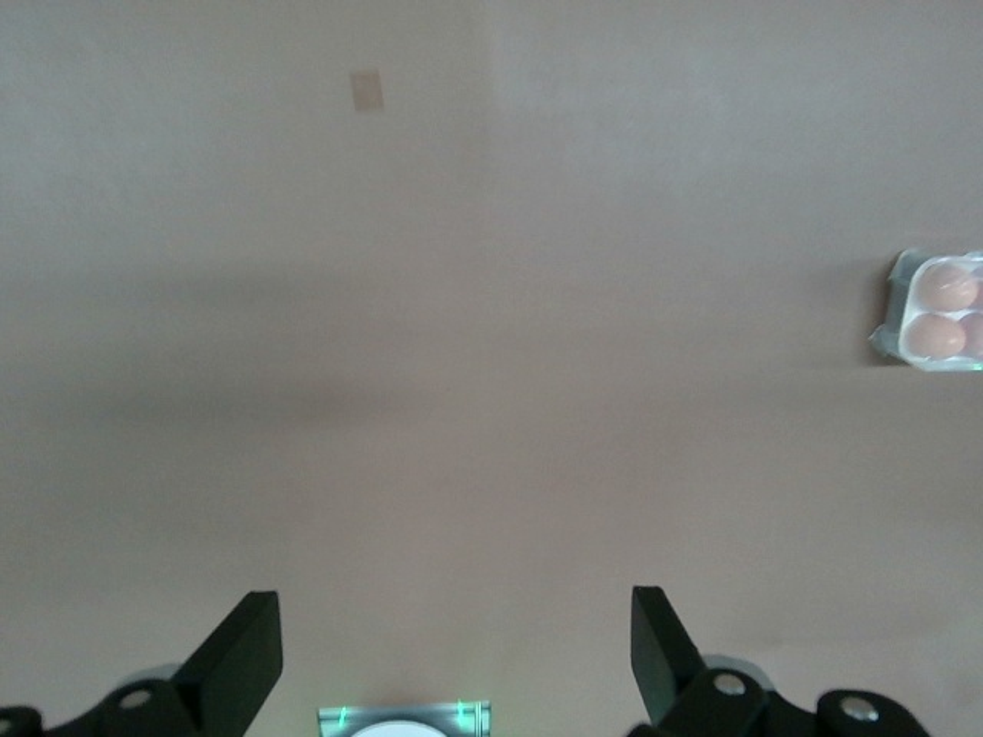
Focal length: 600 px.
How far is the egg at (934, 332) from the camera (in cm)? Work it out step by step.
Physical size ≈ 3.9 cm
Endpoints: (934, 315), (934, 358)
Apparent size = 358 − 315 = 43 px
Distance = focal length × physical size / apparent size = 600 × 3.9 / 43 = 54.4 cm
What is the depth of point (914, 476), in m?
0.621
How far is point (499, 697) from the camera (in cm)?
67.3
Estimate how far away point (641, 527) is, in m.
0.615
